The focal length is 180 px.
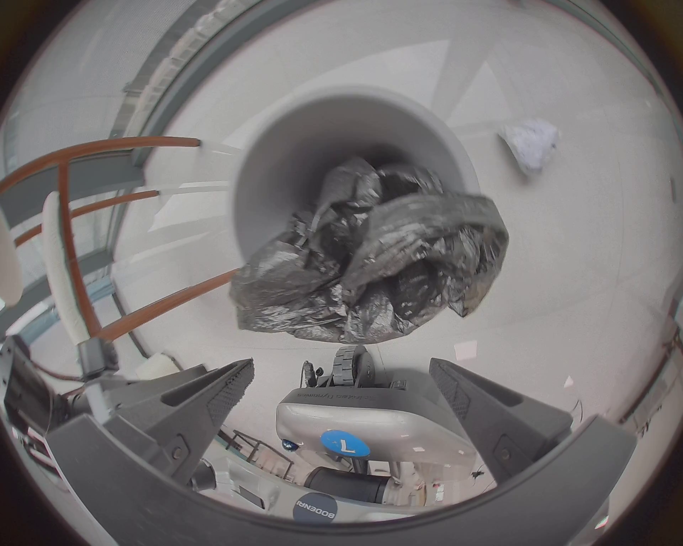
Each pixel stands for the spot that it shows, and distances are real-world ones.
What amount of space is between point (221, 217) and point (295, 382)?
617 millimetres

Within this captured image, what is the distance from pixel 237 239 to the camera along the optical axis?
0.593ft

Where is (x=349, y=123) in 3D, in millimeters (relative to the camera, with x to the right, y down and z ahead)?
(8, -137, 141)

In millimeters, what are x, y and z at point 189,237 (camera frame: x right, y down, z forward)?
(-530, -126, 532)

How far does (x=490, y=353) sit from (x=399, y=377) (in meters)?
0.255

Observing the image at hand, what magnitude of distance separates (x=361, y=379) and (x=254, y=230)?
37.9cm

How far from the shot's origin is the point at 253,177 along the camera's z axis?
0.167 metres

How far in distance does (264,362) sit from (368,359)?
0.425 meters

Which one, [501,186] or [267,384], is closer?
[501,186]

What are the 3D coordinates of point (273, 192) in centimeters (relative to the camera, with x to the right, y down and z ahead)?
(-8.3, -9.9, 20.7)

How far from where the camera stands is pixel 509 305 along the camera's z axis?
0.329 meters

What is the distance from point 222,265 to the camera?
1.723ft

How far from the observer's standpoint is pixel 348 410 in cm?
28.1

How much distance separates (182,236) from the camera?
54.4 centimetres

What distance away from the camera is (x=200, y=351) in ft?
2.728

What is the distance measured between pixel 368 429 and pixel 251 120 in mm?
699

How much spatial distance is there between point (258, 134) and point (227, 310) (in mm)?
624

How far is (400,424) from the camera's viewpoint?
253mm

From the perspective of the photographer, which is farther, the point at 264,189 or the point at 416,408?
the point at 416,408

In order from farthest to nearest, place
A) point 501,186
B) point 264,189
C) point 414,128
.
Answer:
point 501,186 → point 264,189 → point 414,128

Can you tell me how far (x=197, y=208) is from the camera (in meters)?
0.475

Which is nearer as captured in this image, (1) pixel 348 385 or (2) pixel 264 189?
(2) pixel 264 189

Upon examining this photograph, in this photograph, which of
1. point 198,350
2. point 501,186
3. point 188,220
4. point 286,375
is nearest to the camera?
point 501,186
